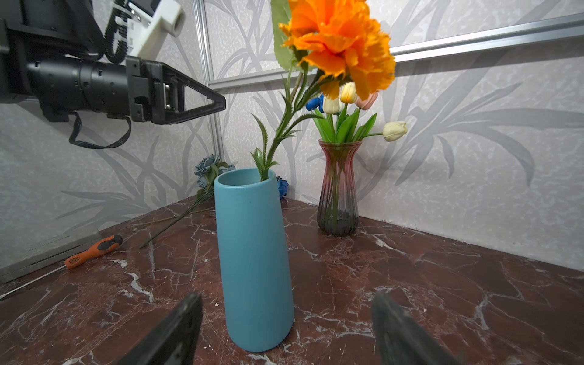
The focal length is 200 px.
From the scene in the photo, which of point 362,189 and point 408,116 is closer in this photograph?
point 408,116

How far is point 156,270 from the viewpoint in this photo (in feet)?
1.401

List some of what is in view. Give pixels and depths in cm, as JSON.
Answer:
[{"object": "orange screwdriver", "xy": [94, 249], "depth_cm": 46.6}, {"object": "orange marigold", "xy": [341, 41], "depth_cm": 12.3}]

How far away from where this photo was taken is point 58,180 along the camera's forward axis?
1.864ft

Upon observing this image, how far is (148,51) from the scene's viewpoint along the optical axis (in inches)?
9.95

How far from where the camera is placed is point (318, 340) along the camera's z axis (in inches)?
11.21

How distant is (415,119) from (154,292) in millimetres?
661

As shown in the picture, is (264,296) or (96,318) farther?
(96,318)

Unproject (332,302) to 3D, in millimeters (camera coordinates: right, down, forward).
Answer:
(79, 183, 339)

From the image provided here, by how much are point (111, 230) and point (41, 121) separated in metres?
0.310

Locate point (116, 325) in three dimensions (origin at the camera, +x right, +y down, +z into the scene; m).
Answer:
(-0.260, 0.206, 0.318)

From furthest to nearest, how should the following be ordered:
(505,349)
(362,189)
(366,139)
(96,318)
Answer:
1. (362,189)
2. (366,139)
3. (96,318)
4. (505,349)

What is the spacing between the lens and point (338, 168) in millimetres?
475

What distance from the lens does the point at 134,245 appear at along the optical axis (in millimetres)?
514

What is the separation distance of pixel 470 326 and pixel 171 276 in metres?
0.506

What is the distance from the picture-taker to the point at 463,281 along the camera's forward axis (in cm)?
36.5

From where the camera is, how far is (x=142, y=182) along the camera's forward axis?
73.3 cm

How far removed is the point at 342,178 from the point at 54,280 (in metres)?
0.633
